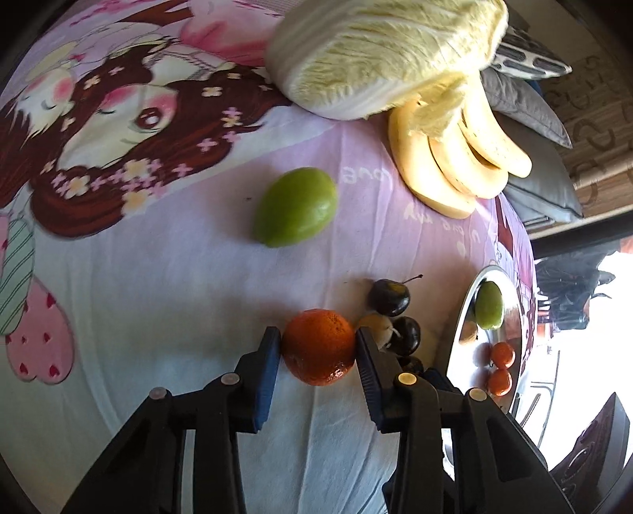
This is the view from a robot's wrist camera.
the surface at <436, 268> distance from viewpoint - 0.20 meters.
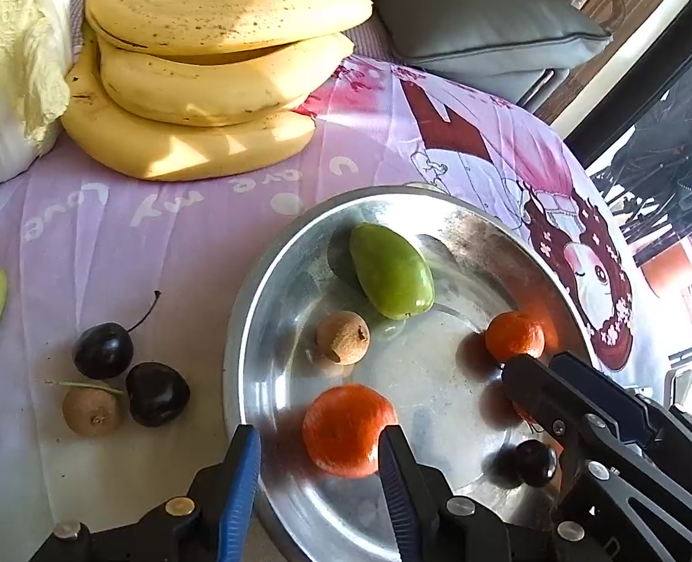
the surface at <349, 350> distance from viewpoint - 0.17 meters.
